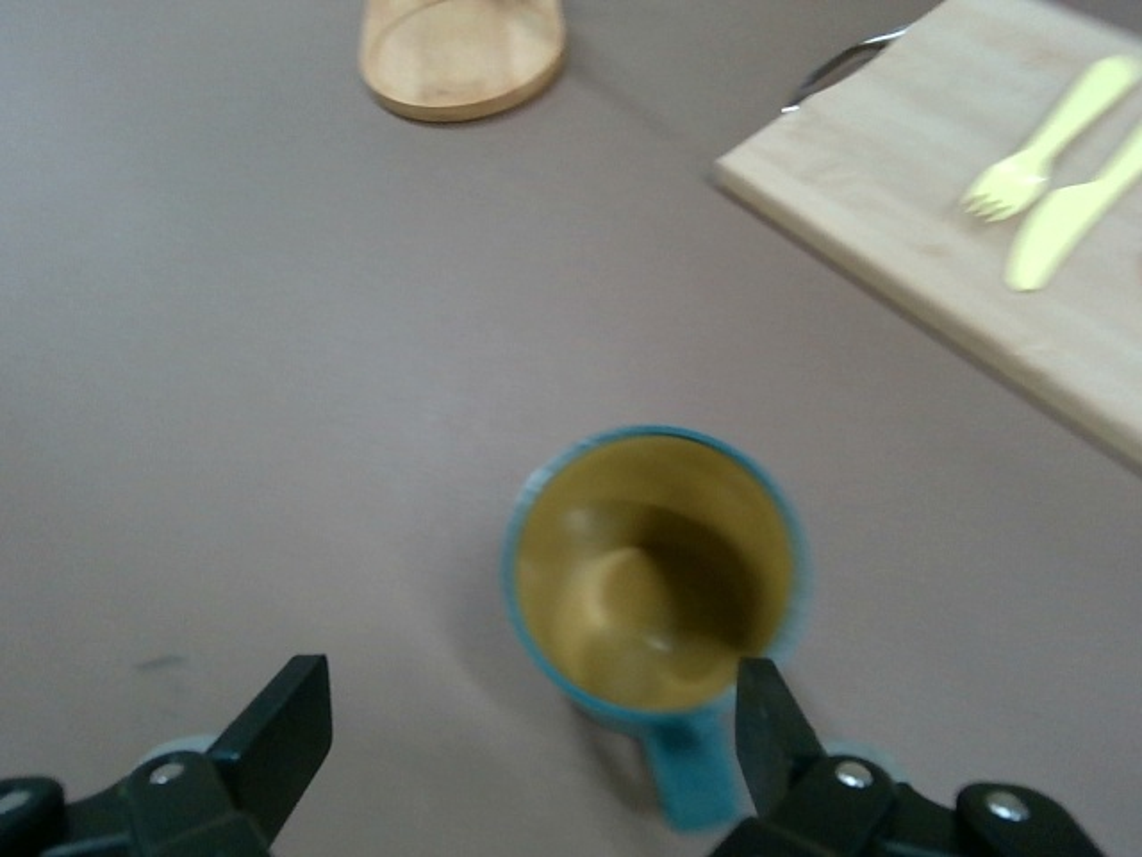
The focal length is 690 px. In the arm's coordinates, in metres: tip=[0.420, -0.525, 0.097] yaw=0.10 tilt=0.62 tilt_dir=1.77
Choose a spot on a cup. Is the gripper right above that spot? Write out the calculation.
Cup: at (655, 570)
Going straight down, the gripper lands at: (572, 745)
Error right in the image ≈ 0.036 m
Error up in the image ≈ 0.065 m
Image right, in the arm's axes = (cos(yaw), sin(yaw)) = (cos(0.10), sin(0.10)) = (0.995, 0.100)
Image up, in the arm's axes = (-sin(yaw), cos(yaw)) = (-0.100, 0.995)
Move = error right × image right + error up × image up = 0.036 × (0.995, 0.100) + 0.065 × (-0.100, 0.995) = (0.029, 0.068) m
New position = tip + move = (0.420, -0.525) + (0.029, 0.068) = (0.449, -0.457) m
Distance to move = √(0.029² + 0.068²) = 0.074 m
Lined up (within 0.02 m)? 0.074 ≥ 0.02, so no
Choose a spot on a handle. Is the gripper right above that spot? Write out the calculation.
Handle: at (687, 750)
Going straight down, the gripper lands at: (572, 745)
Error right in the image ≈ 0.040 m
Error up in the image ≈ -0.007 m
Image right, in the arm's axes = (cos(yaw), sin(yaw)) = (cos(0.10), sin(0.10)) = (0.995, 0.100)
Image up, in the arm's axes = (-sin(yaw), cos(yaw)) = (-0.100, 0.995)
Move = error right × image right + error up × image up = 0.040 × (0.995, 0.100) + (-0.007) × (-0.100, 0.995) = (0.041, -0.003) m
New position = tip + move = (0.420, -0.525) + (0.041, -0.003) = (0.461, -0.528) m
Distance to move = √(0.041² + (-0.003)²) = 0.041 m
Lined up (within 0.02 m)? 0.041 ≥ 0.02, so no
